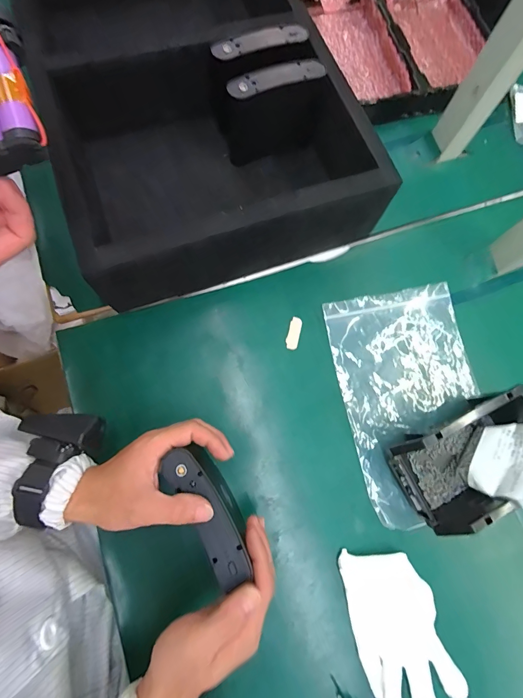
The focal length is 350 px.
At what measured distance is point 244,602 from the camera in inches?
10.73

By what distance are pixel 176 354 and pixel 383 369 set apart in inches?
10.48

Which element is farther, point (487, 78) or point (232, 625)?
point (487, 78)

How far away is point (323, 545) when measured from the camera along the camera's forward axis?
0.40m

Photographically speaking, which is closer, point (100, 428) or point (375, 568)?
point (100, 428)

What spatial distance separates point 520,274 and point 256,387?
1.357 ft

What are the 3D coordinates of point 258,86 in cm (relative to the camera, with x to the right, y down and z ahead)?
(-0.3, -31.1, 40.2)

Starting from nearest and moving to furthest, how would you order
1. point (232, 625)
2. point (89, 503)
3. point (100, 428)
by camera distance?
1. point (232, 625)
2. point (89, 503)
3. point (100, 428)

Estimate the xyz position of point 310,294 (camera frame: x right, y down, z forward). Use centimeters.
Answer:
(6.6, -7.2, 45.5)

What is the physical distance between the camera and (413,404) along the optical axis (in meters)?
0.44

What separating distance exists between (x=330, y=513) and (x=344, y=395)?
0.14m

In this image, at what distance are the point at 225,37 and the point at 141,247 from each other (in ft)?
0.99

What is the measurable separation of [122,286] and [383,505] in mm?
390

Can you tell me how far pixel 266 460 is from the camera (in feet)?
1.36

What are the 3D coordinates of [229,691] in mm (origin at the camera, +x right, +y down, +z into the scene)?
(-31, 337, 353)

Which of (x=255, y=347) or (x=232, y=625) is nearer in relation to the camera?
(x=232, y=625)

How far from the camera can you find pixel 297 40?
1.382ft

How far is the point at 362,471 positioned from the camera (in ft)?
1.38

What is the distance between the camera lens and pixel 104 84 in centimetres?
43.3

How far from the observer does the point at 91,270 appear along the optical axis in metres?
0.33

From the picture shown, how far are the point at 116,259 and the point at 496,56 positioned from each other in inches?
19.11

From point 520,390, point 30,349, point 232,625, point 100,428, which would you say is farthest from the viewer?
point 30,349

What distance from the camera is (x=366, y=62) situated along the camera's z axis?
0.57m
